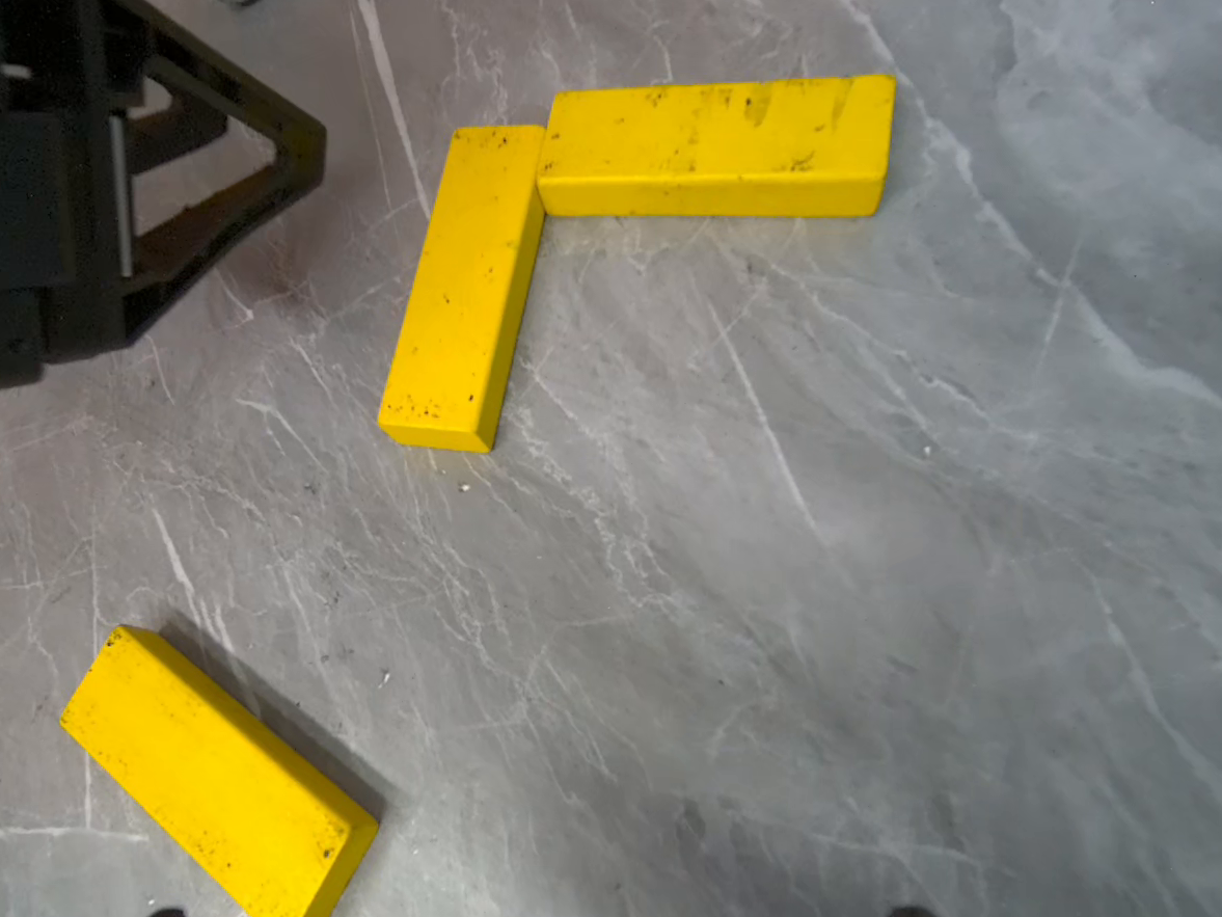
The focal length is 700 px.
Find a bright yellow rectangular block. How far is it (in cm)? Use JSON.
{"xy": [478, 258], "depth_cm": 19.3}
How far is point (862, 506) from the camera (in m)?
0.165
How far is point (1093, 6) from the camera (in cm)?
18.2
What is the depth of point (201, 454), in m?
0.220
